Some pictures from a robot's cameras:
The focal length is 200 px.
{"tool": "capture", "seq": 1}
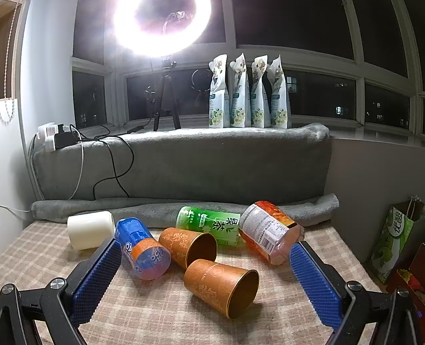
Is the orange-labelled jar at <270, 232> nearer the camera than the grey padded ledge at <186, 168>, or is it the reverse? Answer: Closer: the orange-labelled jar
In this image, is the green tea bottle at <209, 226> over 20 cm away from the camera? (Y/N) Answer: Y.
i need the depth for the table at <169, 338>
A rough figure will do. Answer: The camera is 19 cm from the table at <169, 338>.
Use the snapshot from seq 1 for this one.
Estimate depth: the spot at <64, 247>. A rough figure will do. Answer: Its depth is about 35 cm.
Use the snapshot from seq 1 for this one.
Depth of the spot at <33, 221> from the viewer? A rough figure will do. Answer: 47 cm from the camera.
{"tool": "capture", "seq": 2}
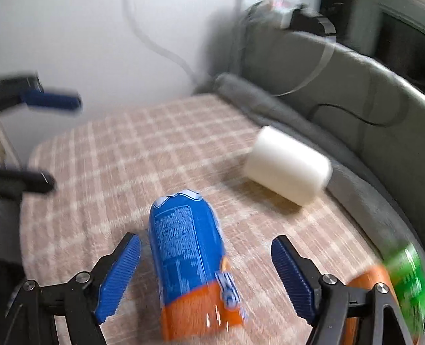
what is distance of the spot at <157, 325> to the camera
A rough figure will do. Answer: Somewhere near 14 cm.
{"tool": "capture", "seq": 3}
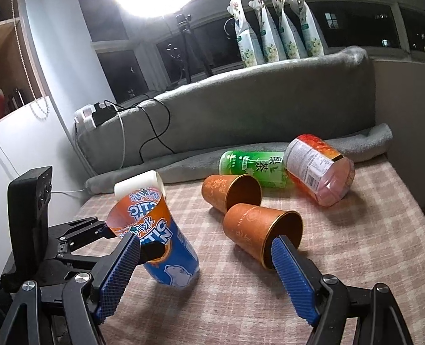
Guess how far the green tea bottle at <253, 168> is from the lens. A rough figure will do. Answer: Around 34 cm.
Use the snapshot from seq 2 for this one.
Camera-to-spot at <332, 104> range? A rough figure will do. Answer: About 28 cm.
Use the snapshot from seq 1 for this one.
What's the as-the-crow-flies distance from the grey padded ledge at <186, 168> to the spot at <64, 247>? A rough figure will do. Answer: They're about 34 cm apart.
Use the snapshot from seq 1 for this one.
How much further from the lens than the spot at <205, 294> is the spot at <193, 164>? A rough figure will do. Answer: 23 cm behind.
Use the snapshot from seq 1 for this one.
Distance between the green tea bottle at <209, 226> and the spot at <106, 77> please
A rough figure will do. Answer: Just about 116 cm.
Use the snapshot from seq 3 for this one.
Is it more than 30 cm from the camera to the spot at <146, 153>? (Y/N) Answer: Y.
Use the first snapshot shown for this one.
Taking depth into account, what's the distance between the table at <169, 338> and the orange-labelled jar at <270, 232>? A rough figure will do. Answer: Straight line: 21 cm.
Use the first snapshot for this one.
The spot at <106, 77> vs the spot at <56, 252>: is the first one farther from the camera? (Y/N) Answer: Y.
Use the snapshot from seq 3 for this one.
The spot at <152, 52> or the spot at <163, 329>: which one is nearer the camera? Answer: The spot at <163, 329> is closer to the camera.
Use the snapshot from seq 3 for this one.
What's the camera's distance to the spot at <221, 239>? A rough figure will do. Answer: The depth is 29 cm.
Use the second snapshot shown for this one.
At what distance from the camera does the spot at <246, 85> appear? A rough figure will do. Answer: Looks like 40 cm.
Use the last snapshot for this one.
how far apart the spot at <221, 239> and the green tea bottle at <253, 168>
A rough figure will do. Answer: ~13 cm
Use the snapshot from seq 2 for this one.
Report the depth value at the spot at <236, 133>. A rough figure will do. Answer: I'd say 36 cm.
